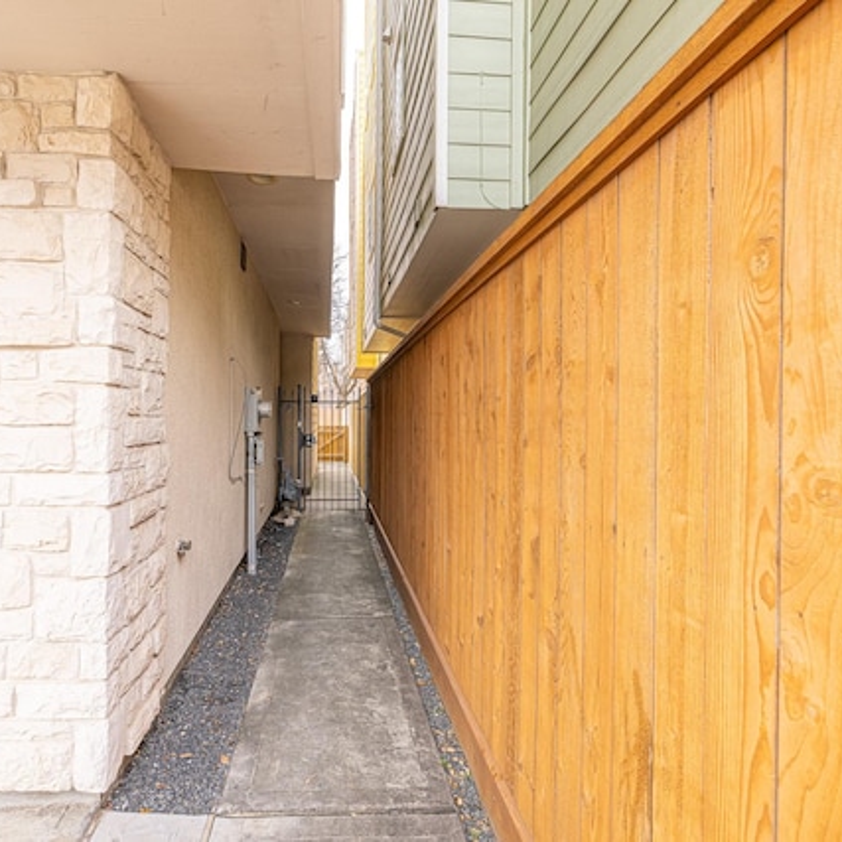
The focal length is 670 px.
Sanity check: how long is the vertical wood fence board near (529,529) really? Roughly 1.65 meters at its longest.
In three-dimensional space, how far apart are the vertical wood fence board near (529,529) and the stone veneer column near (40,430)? It's about 1.65 meters.
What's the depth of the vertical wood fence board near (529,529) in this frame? Its depth is about 1.93 meters.
